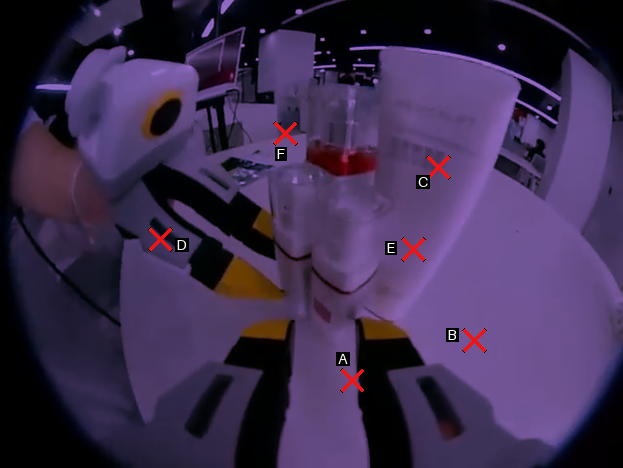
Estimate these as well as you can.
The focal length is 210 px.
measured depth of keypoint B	14 cm
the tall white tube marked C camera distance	7 cm
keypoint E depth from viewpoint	9 cm
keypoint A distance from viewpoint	12 cm
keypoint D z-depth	9 cm
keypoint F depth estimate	362 cm
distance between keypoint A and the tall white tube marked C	15 cm
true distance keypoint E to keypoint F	407 cm
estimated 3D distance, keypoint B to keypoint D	27 cm
